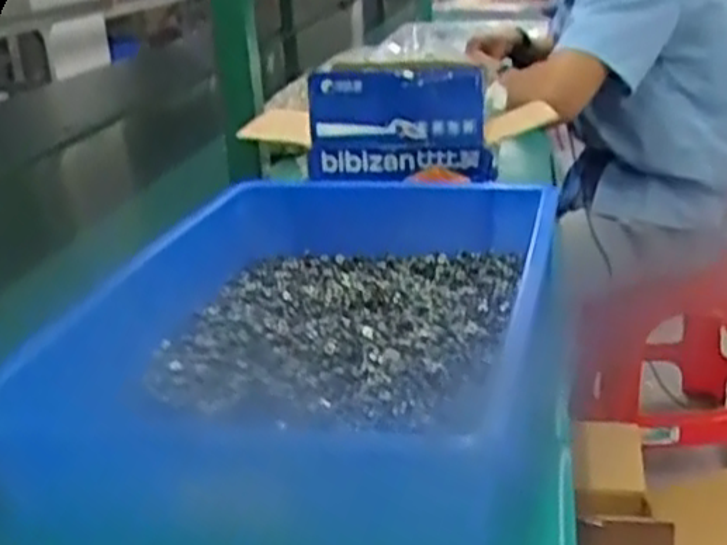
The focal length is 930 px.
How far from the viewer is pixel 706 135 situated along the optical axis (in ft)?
4.984

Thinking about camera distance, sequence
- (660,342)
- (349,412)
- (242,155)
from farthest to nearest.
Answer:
(660,342), (242,155), (349,412)

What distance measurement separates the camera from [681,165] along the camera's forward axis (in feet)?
5.007

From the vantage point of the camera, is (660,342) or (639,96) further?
(660,342)

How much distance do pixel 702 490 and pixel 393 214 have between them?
0.884 meters

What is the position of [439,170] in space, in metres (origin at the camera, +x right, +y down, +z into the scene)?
(0.068, -0.092, 0.834)

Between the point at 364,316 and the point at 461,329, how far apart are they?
0.242 ft

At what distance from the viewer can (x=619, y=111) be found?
1.520 metres

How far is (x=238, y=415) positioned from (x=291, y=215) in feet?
1.065

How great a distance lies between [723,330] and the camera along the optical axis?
1.895 m

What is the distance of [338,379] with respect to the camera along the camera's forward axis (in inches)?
22.99

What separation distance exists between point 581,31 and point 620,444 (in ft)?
2.343

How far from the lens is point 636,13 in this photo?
56.22 inches

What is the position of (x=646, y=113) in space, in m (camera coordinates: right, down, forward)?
(0.467, -0.264, 1.518)

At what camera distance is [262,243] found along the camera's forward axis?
86.6 cm

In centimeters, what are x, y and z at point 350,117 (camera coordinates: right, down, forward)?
(-1.2, -14.2, 85.3)

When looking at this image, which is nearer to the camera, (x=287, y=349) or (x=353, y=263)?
(x=287, y=349)

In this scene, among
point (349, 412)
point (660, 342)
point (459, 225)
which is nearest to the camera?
point (349, 412)

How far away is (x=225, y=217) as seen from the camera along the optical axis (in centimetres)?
80.5

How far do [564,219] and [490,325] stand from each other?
1.036 meters

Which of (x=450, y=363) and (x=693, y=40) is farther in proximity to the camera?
(x=693, y=40)

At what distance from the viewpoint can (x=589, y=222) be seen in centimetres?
162.7

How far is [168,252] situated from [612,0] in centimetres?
93.5
